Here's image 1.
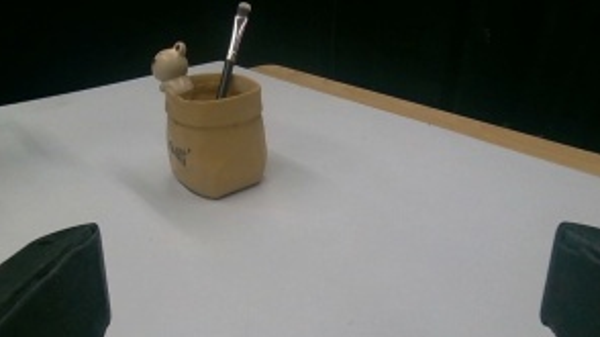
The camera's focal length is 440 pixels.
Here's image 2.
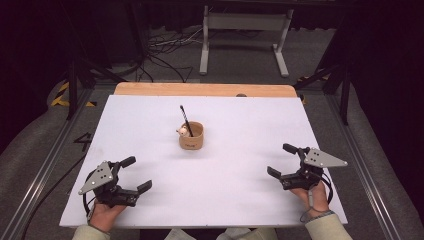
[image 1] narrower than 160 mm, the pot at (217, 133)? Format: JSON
{"answer": true}
